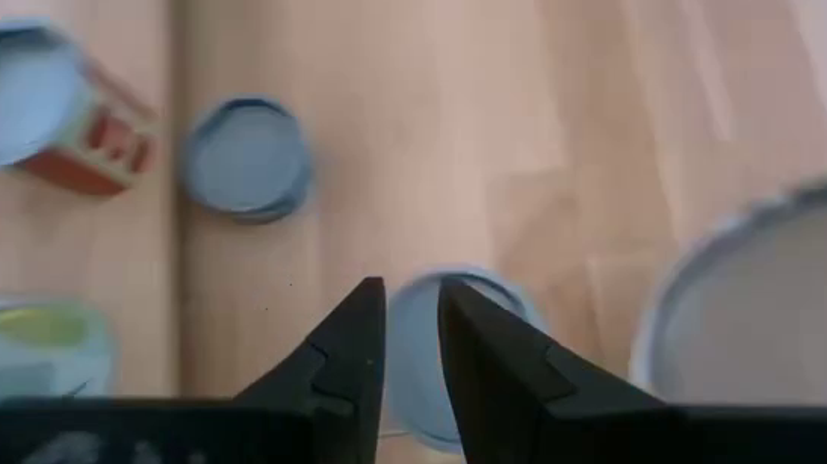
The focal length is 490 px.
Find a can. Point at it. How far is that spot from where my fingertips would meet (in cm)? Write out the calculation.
Where the fingertips would meet: pixel (410, 302), depth ≈ 10.9 cm
Can: pixel (29, 111), depth ≈ 19.4 cm
Ahead = object depth - fingertip depth = 19.4 - 10.9 = 8.5 cm
Right of the fingertips ≈ -14.4 cm
Down from the fingertips ≈ -6.2 cm
Total distance = √(ahead² + right² + down²) = √(8.5² + (-14.4)² + (-6.2)²) = 17.8 cm
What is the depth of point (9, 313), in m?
0.187
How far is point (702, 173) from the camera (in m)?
0.263
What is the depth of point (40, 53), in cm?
19.4
